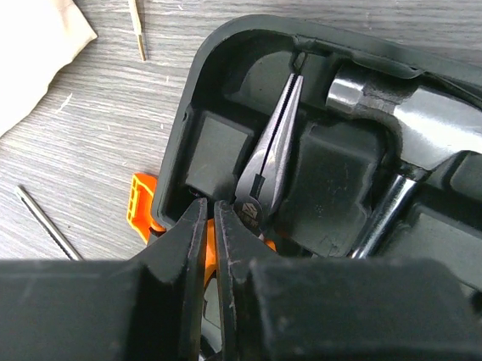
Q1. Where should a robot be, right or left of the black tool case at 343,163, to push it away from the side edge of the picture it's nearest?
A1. right

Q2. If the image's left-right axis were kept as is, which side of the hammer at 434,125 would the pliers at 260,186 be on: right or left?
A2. left

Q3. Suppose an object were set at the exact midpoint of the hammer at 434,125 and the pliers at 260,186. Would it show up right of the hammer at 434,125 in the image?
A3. no

